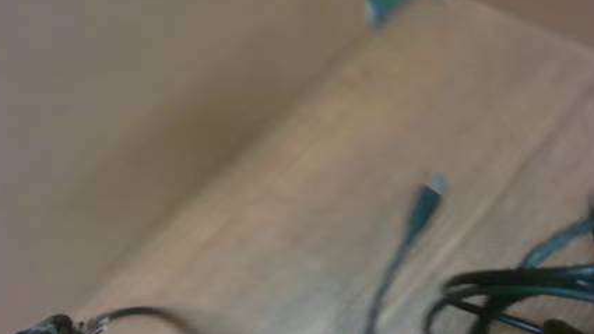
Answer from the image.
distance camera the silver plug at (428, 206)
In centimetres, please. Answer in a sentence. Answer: The depth of the silver plug at (428, 206) is 29.0 cm.
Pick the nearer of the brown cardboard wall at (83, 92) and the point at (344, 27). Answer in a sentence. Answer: The brown cardboard wall at (83, 92) and the point at (344, 27) differ in depth, and the closer of them is the brown cardboard wall at (83, 92).
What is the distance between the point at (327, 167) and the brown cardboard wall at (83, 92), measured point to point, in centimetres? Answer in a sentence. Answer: The actual distance between the point at (327, 167) and the brown cardboard wall at (83, 92) is close to 16.3 cm.
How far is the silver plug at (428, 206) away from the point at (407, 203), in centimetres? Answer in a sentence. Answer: The silver plug at (428, 206) and the point at (407, 203) sit about 1.4 cm from each other.
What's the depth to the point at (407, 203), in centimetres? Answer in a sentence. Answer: The estimated depth of the point at (407, 203) from the camera is 29.5 cm.
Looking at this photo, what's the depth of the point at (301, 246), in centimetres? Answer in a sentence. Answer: Relative to the camera, the point at (301, 246) sits at a depth of 30.2 cm.
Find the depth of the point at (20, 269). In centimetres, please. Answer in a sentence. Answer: Relative to the camera, the point at (20, 269) sits at a depth of 28.6 cm.
